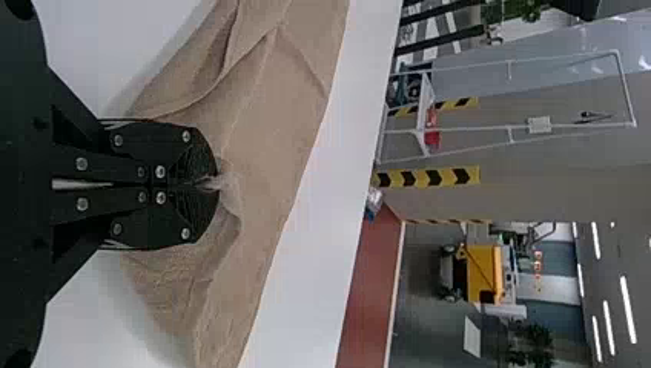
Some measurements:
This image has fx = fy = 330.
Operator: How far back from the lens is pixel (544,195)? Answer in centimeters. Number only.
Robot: 224.6
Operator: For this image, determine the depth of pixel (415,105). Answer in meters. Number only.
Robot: 2.755
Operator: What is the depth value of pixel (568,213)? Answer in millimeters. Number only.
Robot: 2388
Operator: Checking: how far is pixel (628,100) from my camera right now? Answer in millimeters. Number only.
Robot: 1759
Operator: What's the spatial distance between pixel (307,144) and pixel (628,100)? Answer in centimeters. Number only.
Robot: 210.1
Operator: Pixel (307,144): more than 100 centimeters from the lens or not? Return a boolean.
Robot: False
